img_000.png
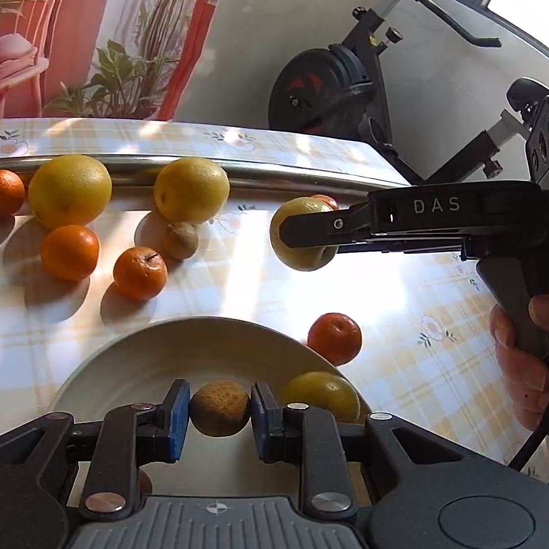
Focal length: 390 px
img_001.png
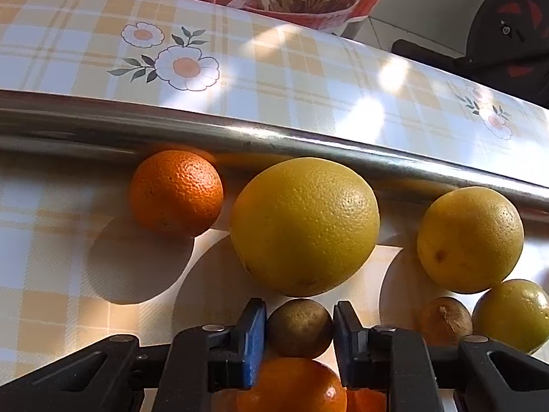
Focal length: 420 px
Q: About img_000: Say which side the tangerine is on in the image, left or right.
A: left
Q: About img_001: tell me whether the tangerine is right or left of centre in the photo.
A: left
